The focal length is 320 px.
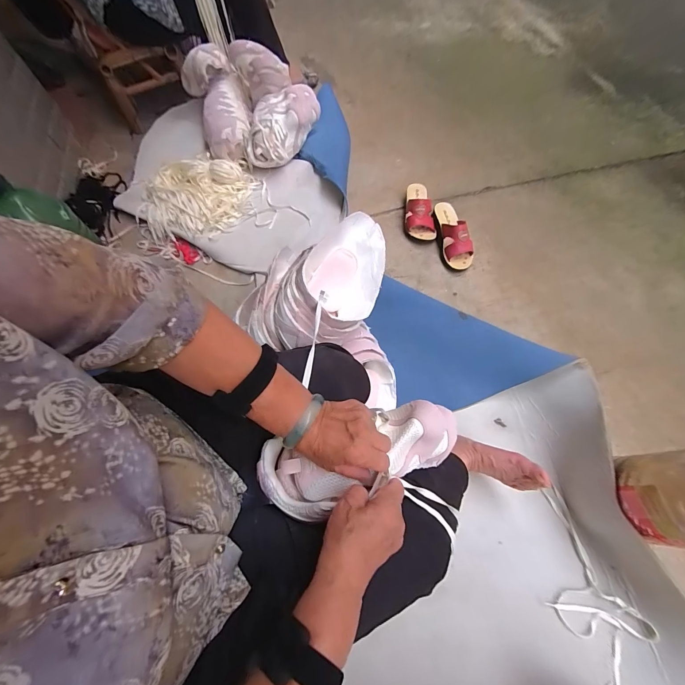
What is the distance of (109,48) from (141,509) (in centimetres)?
145.2

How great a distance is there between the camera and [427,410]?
0.389 metres

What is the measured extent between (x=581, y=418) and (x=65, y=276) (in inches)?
34.19

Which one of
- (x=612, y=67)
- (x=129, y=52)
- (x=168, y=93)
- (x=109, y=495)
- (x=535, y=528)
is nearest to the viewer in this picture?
(x=109, y=495)

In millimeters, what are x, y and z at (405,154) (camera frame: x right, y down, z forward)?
(214, -649, 1136)

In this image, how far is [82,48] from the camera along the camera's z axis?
127.2 cm

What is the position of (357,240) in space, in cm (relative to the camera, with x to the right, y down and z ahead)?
(2.7, -19.4, 62.0)

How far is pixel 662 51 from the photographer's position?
1.392 m

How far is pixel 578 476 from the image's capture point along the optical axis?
669 mm

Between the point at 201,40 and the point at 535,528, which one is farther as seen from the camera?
the point at 201,40

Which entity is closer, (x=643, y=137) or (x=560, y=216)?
(x=560, y=216)

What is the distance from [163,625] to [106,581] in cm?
5.5

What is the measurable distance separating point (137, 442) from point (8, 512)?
77 millimetres

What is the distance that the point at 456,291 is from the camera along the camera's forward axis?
0.907 meters

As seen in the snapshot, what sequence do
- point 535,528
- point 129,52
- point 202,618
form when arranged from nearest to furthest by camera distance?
1. point 202,618
2. point 535,528
3. point 129,52

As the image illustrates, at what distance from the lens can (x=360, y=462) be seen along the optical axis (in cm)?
31.5

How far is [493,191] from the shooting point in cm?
107.2

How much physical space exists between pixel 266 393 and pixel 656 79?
6.618ft

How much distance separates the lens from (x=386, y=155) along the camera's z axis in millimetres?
1155

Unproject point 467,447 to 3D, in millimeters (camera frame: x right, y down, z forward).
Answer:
(244, 209, 635)

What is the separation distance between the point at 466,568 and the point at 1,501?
0.720 m

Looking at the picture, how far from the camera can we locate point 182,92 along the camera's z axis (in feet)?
3.722
